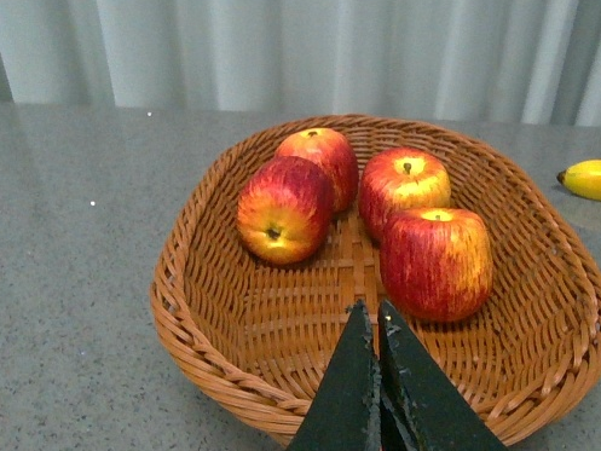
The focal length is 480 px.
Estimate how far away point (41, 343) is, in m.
0.290
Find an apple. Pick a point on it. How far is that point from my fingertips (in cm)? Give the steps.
Where the fingertips would meet: at (360, 308), depth: about 10.2 cm
Apple: at (435, 262), depth: about 26.2 cm
Ahead = object depth - fingertip depth = 26.2 - 10.2 = 16.0 cm
Right of the fingertips: about 5.5 cm
Down from the fingertips: about 0.9 cm
Total distance = sqrt(ahead^2 + right^2 + down^2) = sqrt(16.0^2 + 5.5^2 + 0.9^2) = 16.9 cm
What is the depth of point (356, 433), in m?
0.064
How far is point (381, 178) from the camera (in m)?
0.347
